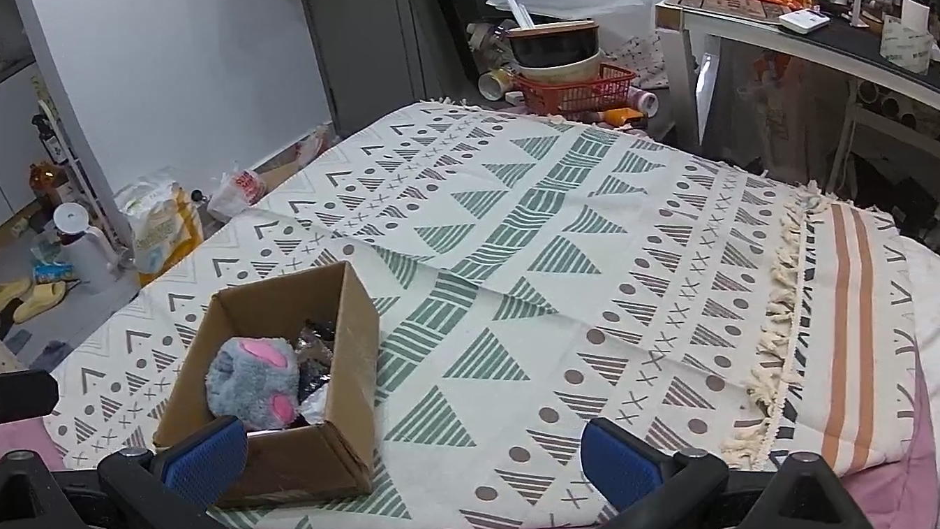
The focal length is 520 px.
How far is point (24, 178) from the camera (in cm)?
202.0
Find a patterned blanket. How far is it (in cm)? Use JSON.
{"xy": [550, 273], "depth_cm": 54.0}
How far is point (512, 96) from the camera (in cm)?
99.0
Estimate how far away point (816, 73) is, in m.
0.693
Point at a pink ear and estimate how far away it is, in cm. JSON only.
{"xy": [259, 349], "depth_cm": 43.5}
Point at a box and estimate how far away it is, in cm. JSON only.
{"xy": [329, 460], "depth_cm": 35.3}
